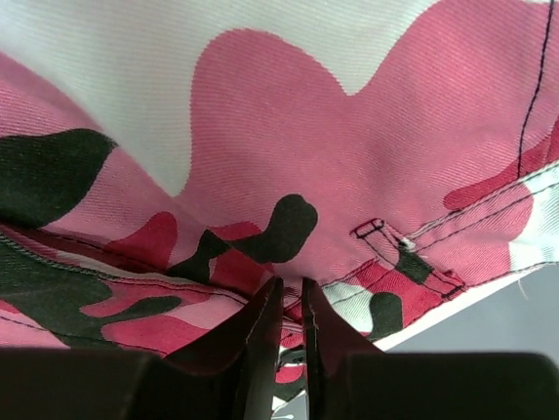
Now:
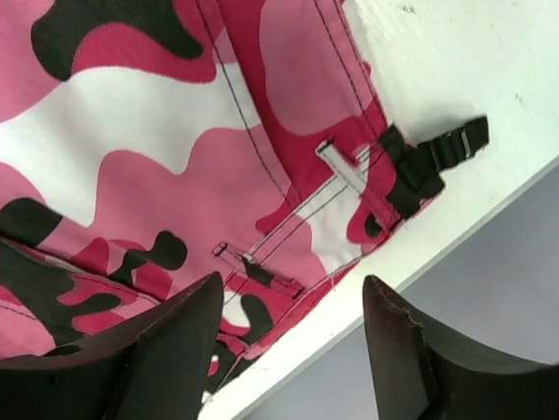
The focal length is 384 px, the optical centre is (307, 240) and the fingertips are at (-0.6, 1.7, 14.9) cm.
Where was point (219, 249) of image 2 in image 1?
[368, 228]
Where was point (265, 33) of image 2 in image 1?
out of view
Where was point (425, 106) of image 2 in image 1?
out of view
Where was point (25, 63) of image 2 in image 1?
out of view
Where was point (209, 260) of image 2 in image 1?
[345, 243]
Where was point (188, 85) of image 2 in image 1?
out of view
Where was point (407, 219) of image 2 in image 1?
out of view
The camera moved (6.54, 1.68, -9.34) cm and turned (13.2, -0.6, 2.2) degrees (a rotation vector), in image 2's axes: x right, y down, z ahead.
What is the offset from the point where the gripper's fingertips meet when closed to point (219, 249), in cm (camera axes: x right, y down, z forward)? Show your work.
In image 1: (368, 228)
Lens distortion: small
Corrected for the turn = (368, 228) rotated by (-13.2, 0.6, -2.2) degrees = (375, 315)
Parallax in x = 375 - 219 = 156 px
Pixels from centre = 375 - 307 = 68 px
Depth = (focal length · move right - pixels from centre · move ahead) / parallax = (384 · 6.54 - 68 · (-9.34)) / 156 = (2511.36 - (-635.12)) / 156 = 3146.48 / 156 = 20.2 cm
Right of the camera = (x - centre x) · depth / focal length = (219 - 307) · 20.2 / 384 = -4.6 cm
Down from the camera = (y - centre y) · depth / focal length = (249 - 240) · 20.2 / 384 = 0.5 cm
Offset = (right, down, depth) - fingertips = (-4.6, 0.5, 20.2) - (-0.6, 1.7, 14.9) = (-4.0, -1.2, 5.3) cm
Would closing now pinch that exact spot? no
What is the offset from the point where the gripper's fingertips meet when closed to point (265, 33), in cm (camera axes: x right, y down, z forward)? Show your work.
In image 1: out of view, so can't triangulate
Depth by eye ≈ 14.5 cm
Right of the camera = (x - centre x) · depth / focal length = (265 - 307) · 14.5 / 384 = -1.6 cm
Down from the camera = (y - centre y) · depth / focal length = (33 - 240) · 14.5 / 384 = -7.8 cm
Offset = (right, down, depth) - fingertips = (-1.6, -7.8, 14.5) - (-0.6, 1.7, 14.9) = (-1.0, -9.5, -0.4) cm
Would closing now pinch that exact spot? no
